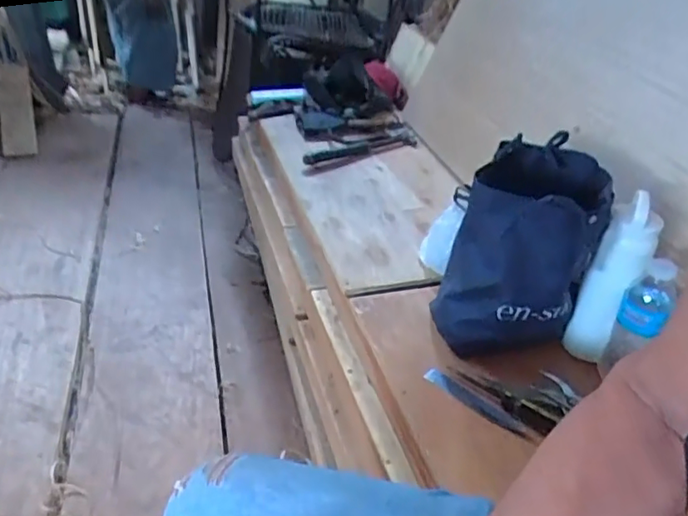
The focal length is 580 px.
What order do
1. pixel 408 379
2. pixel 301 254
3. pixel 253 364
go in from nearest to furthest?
pixel 408 379
pixel 301 254
pixel 253 364

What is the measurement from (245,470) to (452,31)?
4.215 feet

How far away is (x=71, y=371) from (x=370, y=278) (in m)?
0.618

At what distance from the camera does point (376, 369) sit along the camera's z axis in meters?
0.811

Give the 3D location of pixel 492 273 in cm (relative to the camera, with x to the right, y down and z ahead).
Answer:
(18.3, 1.9, 71.5)

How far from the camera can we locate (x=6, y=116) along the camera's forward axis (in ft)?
6.172

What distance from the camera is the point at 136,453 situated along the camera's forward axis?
975 millimetres

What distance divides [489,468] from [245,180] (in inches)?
37.99

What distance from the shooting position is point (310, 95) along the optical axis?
1.412 metres

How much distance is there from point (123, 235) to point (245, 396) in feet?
2.083

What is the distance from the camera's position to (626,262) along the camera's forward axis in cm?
70.5

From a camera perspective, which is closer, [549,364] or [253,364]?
[549,364]

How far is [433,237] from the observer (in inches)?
37.00

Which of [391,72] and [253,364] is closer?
[253,364]

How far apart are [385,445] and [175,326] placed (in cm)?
65.8

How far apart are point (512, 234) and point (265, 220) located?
644 millimetres

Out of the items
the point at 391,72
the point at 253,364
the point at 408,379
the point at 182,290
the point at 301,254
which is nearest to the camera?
the point at 408,379

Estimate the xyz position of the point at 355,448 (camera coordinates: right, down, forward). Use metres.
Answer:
(0.016, 0.260, 0.792)

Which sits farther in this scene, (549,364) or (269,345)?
(269,345)

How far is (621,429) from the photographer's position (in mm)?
370

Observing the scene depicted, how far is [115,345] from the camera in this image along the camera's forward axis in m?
1.172

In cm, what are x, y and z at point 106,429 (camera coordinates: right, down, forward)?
(-41.3, 29.7, 100.6)

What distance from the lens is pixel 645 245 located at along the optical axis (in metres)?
0.697
